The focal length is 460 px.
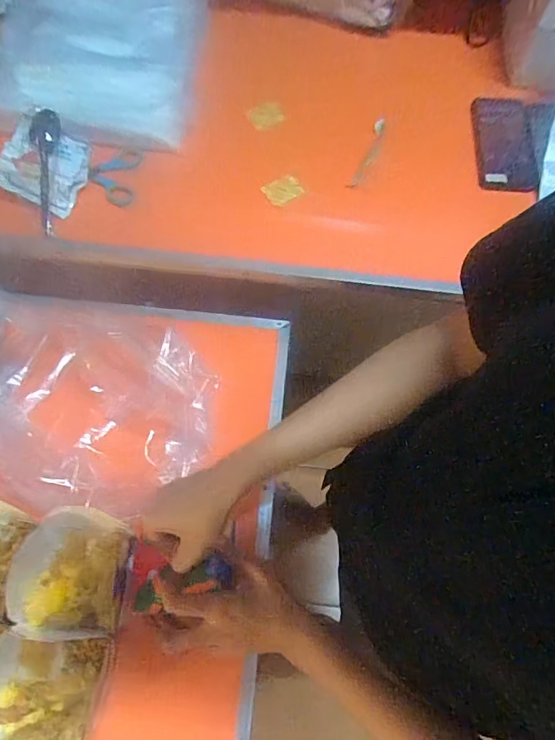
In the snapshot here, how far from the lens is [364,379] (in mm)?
423

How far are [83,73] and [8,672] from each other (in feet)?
2.35

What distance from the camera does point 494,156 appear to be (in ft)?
2.44

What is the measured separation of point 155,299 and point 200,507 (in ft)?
1.16

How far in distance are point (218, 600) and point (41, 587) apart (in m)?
0.19

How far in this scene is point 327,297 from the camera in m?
0.65

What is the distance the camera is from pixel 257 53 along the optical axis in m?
0.80

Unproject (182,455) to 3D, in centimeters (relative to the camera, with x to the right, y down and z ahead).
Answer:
(-12.1, 11.1, 56.7)

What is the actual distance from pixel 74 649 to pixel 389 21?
99.7cm

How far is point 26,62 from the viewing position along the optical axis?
676mm

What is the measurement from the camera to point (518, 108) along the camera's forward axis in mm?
754

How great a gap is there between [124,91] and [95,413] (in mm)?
423

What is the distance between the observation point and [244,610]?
41.9 cm

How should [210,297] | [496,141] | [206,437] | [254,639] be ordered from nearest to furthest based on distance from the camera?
[254,639] → [206,437] → [210,297] → [496,141]

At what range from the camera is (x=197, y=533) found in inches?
16.80

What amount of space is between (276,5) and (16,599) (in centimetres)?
87.4

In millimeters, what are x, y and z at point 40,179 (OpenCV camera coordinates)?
(-298, -230, 609)

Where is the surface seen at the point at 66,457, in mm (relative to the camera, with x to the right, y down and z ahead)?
(-262, 110, 551)

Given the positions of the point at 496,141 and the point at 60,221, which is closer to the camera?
the point at 60,221

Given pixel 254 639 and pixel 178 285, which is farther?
pixel 178 285

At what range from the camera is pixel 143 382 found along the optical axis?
602 millimetres

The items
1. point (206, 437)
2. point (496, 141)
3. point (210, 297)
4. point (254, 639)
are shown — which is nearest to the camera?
point (254, 639)
